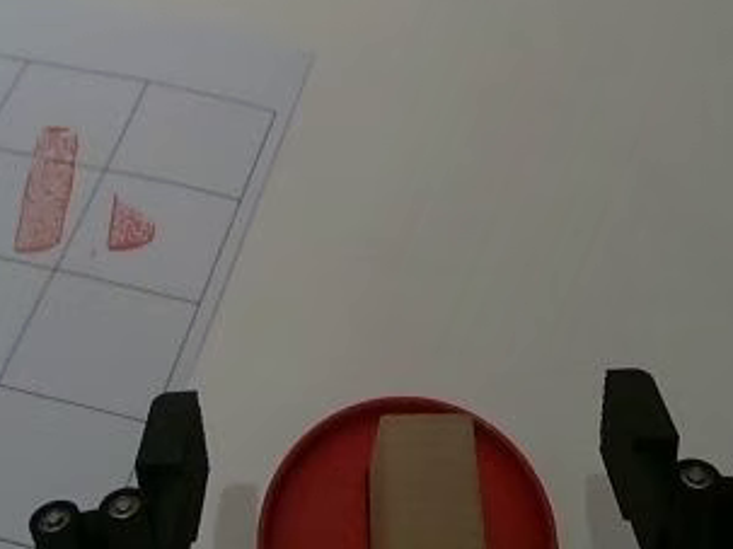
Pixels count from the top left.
Question: what is distance between the stamp near [426, 499] and the point at [458, 54]
Report lengths in cm.
Answer: Approximately 15.7 cm

Question: Please estimate how far the point at [722, 349] lies from the point at [90, 68]. Report lengths in cm.
Answer: Approximately 20.2 cm

Question: What distance separates the stamp near [426, 499] from the camera, in cm?
Answer: Approximately 19.1 cm

Question: Depth of the point at [458, 54] from the viewer, in cm?
Answer: Approximately 29.8 cm

Question: distance camera the point at [371, 146]
Report lengths in cm.
Answer: Approximately 28.2 cm

Question: I'm checking: the point at [485, 250] further than 10 cm from the camera? (Y/N)
Answer: Y

Question: Calculate the distance from the point at [298, 363] to the point at [223, 172]. Report lengths in cm.
Answer: Approximately 6.3 cm

Question: What's the camera depth reading for the point at [722, 349], in cm?
Answer: Approximately 25.7 cm

